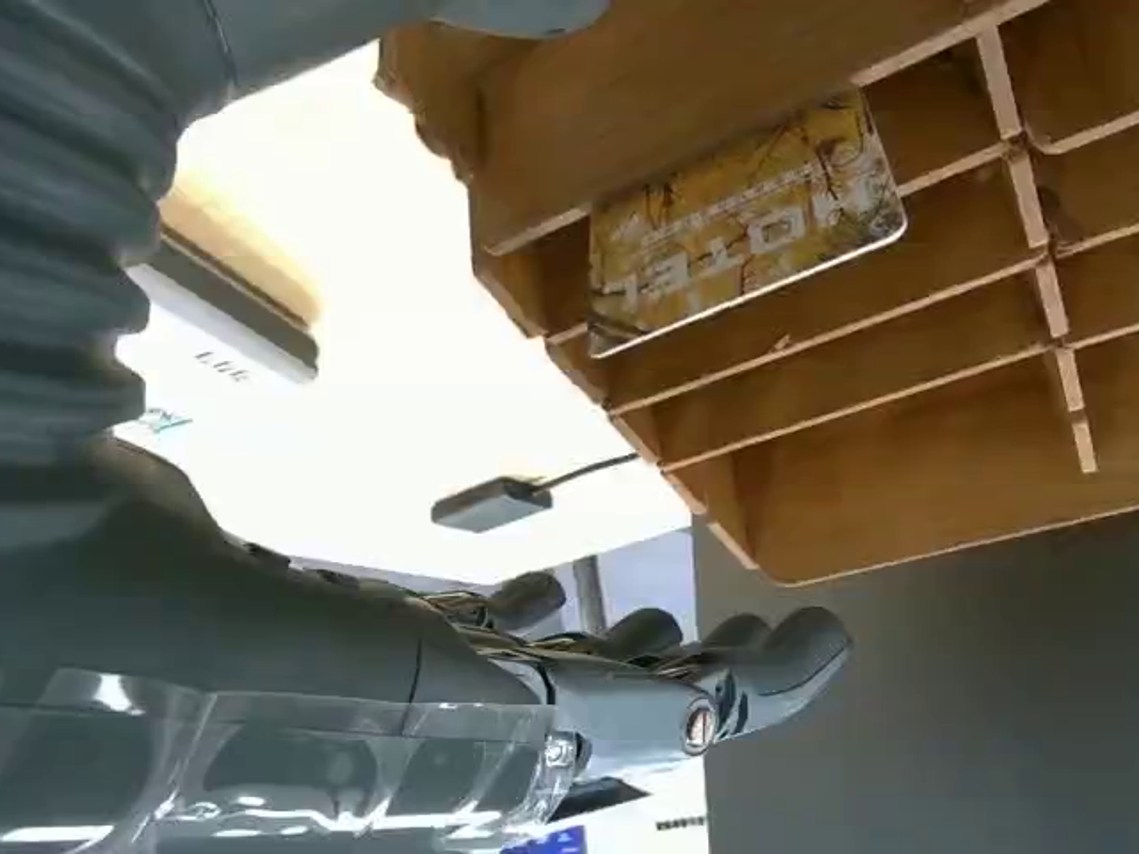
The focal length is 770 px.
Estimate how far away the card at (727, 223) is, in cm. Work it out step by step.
Physical size ~ 5.4 cm
Edges: (589, 279), (886, 159)
Size in the image = sqrt((886 - 589)**2 + (279 - 159)**2) = 320 px
Distance = focal length * physical size / size in the image = 770 * 5.4 / 320 = 13.0 cm
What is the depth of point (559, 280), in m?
0.18
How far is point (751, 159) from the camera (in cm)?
13.5
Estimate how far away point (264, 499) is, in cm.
48.7
